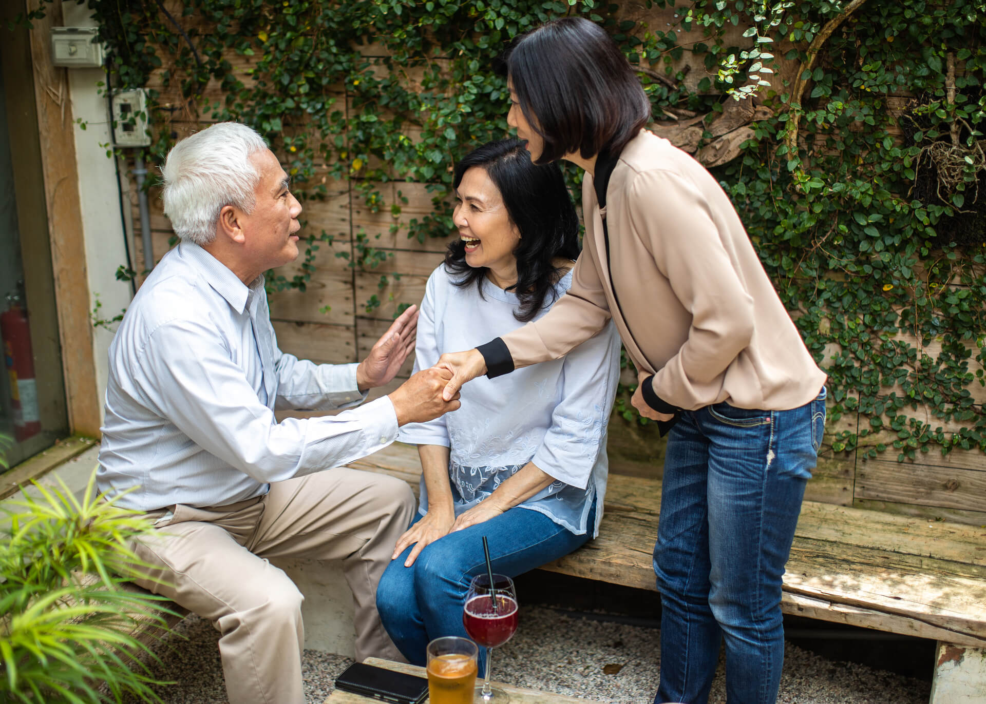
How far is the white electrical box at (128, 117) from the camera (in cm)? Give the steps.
Edge pixels: (127, 90), (133, 147)
Physical size ~ 23.5 cm
Size in the image = sqrt((133 - 127)**2 + (147 - 90)**2) = 57 px
Focal length ~ 820 px
Distance = focal length * physical size / size in the image = 820 * 23.5 / 57 = 338.1 cm
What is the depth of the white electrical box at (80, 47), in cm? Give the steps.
Edge pixels: (51, 48), (102, 48)
Physical size ~ 20.4 cm
Size in the image = 102 - 51 = 51 px
Distance = focal length * physical size / size in the image = 820 * 20.4 / 51 = 328.0 cm
